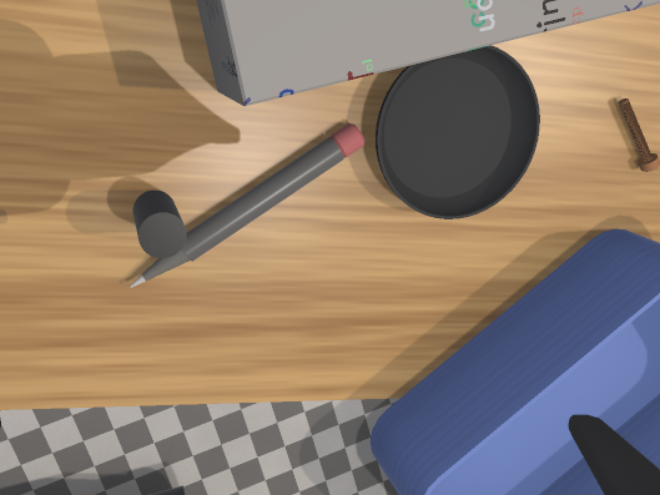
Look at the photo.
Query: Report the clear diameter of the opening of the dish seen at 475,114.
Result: 6 cm
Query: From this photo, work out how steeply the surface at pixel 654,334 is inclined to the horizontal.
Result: 0 deg
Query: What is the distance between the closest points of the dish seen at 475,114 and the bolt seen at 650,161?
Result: 4 cm
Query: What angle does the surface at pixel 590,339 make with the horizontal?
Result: 89 deg
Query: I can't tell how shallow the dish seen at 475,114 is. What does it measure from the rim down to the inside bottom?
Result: 1 cm
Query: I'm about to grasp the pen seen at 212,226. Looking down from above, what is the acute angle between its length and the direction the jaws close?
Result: 31 deg
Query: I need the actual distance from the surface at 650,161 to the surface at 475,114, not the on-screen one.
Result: 8 cm
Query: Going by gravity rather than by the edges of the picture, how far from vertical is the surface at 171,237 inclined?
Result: 90 deg
